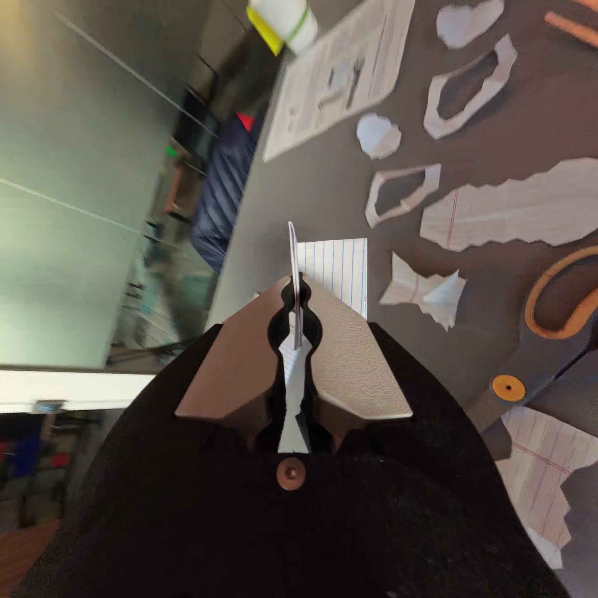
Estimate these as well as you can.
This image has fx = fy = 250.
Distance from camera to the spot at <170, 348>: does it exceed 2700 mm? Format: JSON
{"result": false}
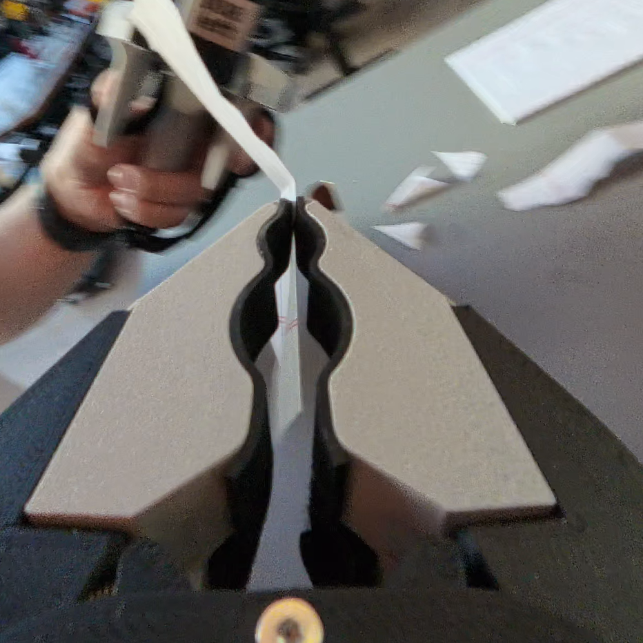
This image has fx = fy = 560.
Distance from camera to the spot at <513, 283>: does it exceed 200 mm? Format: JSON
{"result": true}
